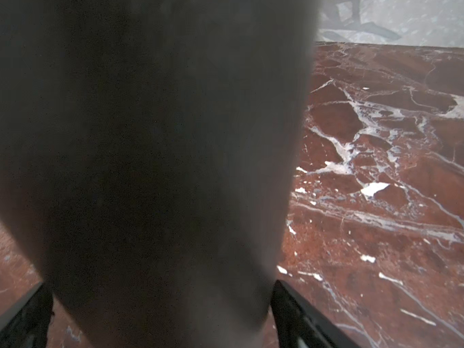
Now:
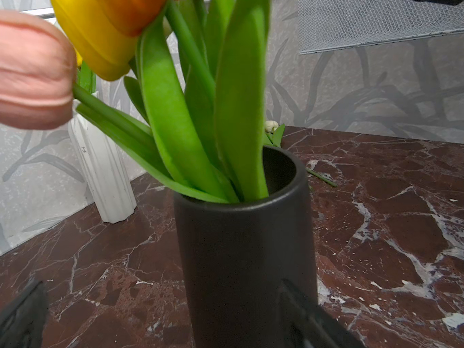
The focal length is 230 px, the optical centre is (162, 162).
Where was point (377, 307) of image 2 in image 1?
[302, 190]
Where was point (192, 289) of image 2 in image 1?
moved
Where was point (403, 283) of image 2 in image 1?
[325, 164]
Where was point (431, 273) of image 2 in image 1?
[350, 151]
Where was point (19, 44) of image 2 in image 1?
moved
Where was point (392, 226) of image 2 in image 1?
[316, 115]
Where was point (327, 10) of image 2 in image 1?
out of view
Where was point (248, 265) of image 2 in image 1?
moved
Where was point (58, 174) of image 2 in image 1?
out of view
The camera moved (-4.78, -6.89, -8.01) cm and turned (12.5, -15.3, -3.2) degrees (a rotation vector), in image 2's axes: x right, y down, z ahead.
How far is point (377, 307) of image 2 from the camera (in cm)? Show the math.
Match in image 1: (302, 190)
Lens distortion: small, but non-square pixels can throw off triangulation
Depth ≈ 24.4 cm
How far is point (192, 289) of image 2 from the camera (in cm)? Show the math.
Match in image 1: it moved, so can't triangulate
Depth ≈ 13.3 cm
